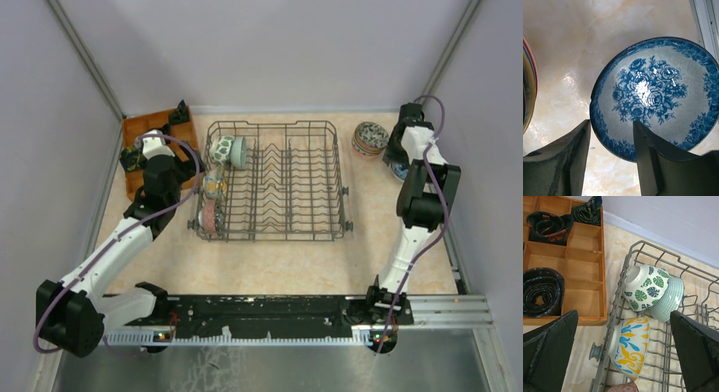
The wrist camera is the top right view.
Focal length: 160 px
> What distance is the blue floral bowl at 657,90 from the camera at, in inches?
It's roughly 7.0 in from the lens.
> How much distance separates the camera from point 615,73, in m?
Roughly 0.155 m from the viewpoint.
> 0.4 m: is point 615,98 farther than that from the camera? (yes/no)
no
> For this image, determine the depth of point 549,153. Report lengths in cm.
It's about 7.1 cm away.
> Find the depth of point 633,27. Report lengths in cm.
About 16.2 cm.
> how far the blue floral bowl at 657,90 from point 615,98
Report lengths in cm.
The distance is about 4.7 cm.
